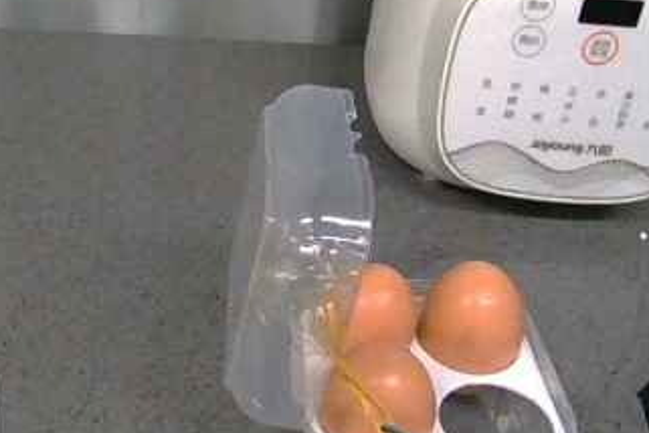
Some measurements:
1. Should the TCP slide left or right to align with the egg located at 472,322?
right
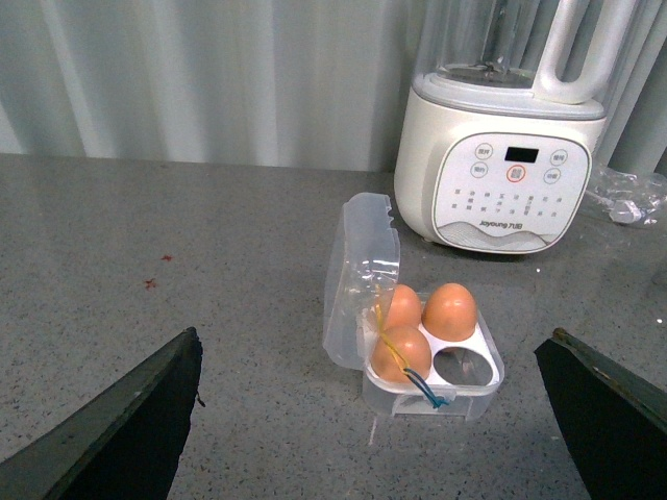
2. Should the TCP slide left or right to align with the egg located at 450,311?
right
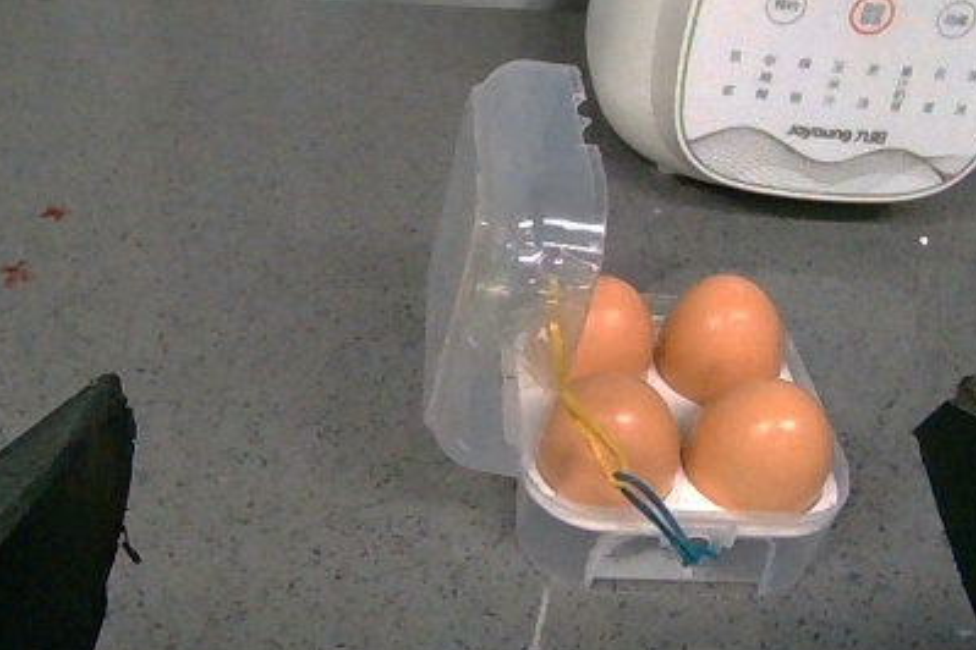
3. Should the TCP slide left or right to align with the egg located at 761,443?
right
